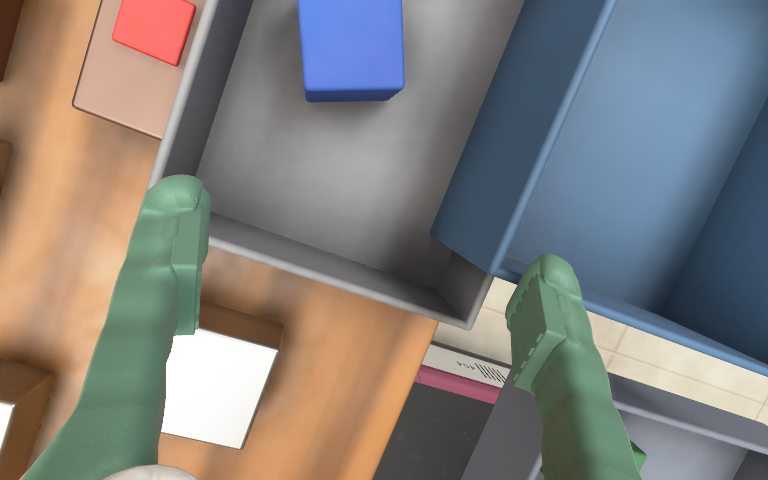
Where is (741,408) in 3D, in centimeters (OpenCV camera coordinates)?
(112.2, 52.9, 128.7)

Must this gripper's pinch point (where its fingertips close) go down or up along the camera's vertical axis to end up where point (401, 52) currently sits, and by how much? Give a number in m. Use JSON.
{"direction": "up", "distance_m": 0.078}

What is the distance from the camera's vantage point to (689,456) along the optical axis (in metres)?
0.277

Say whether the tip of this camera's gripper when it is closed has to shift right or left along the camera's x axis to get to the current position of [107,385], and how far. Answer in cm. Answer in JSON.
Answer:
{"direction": "left", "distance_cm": 3.9}

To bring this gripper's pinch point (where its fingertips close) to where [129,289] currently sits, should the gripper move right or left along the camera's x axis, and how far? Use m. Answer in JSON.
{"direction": "left", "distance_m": 0.047}

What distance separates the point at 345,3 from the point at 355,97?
0.037 m

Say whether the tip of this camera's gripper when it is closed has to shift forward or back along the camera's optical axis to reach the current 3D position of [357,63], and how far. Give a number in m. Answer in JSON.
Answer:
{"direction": "forward", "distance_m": 0.023}

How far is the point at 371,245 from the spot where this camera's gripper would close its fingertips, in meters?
0.075

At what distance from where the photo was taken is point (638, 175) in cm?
22.9

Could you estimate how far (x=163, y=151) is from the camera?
14.4cm

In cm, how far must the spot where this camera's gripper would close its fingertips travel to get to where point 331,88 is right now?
7.0

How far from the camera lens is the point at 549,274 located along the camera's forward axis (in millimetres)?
127

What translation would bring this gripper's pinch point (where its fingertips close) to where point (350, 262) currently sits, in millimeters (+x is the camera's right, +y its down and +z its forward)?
(-13, 7, 68)

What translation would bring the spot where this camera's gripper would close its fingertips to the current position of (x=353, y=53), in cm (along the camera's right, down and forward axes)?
(-0.8, -7.6, 2.2)

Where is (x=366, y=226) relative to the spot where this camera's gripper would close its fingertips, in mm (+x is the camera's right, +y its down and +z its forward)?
(-5, -11, 73)

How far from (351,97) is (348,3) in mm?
37

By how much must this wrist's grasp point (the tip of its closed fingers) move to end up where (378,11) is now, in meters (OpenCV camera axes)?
(0.002, -0.092, 0.021)

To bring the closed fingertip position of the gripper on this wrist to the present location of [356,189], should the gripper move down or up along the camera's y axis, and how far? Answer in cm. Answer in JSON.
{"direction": "up", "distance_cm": 3.0}

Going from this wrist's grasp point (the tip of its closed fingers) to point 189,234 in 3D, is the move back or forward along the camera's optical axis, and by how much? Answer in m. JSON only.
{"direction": "back", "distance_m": 0.035}

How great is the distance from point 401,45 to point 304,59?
0.038 m
